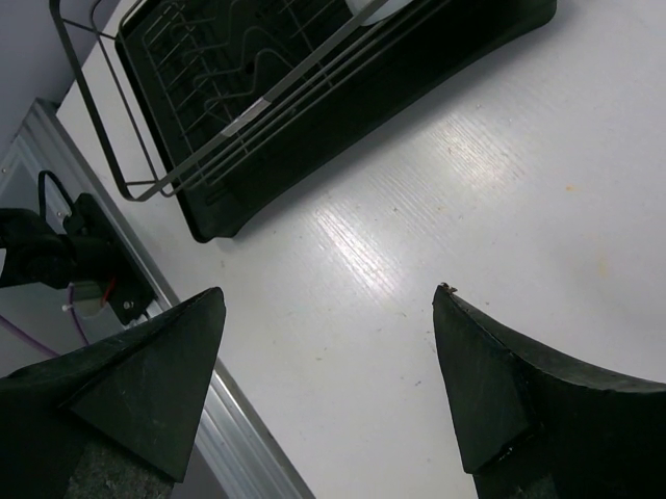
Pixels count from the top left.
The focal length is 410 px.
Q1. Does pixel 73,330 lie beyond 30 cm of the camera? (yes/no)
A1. yes

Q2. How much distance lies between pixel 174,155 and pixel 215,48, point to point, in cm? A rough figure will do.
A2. approximately 13 cm

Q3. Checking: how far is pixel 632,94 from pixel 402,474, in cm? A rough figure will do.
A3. approximately 40 cm

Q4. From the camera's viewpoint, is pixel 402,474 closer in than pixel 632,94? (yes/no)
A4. no

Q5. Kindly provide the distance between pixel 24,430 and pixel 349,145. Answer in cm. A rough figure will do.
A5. approximately 37 cm

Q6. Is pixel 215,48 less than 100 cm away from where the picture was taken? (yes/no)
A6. yes

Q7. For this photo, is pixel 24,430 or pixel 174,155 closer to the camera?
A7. pixel 24,430

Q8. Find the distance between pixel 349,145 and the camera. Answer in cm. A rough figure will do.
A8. approximately 40 cm

